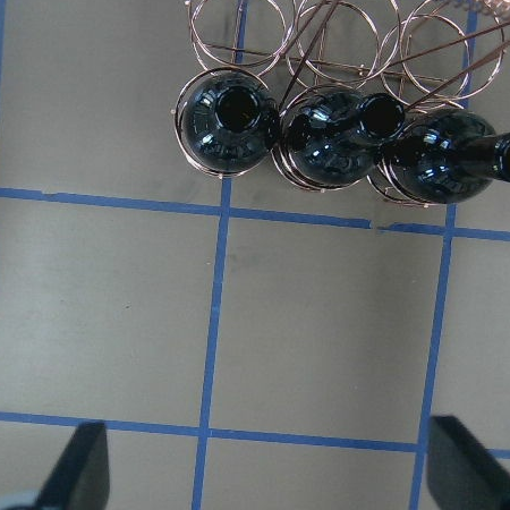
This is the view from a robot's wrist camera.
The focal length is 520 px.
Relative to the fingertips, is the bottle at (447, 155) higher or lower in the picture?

Higher

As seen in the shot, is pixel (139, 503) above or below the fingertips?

Below

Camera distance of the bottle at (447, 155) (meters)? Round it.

~0.37 m

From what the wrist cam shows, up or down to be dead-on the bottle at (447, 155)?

Up

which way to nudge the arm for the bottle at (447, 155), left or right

Right

